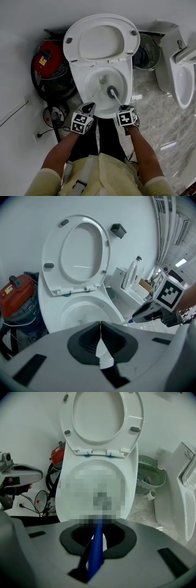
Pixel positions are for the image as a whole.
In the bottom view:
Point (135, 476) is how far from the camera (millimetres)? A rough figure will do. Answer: 232 millimetres
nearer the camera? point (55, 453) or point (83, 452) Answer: point (83, 452)
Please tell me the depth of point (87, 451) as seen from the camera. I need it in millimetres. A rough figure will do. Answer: 281 millimetres
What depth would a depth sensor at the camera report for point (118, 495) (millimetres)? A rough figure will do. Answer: 300 millimetres
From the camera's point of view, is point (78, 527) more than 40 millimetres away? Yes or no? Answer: yes
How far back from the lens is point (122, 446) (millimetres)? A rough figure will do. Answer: 223 millimetres
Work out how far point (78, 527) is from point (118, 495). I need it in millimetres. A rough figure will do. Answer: 273 millimetres
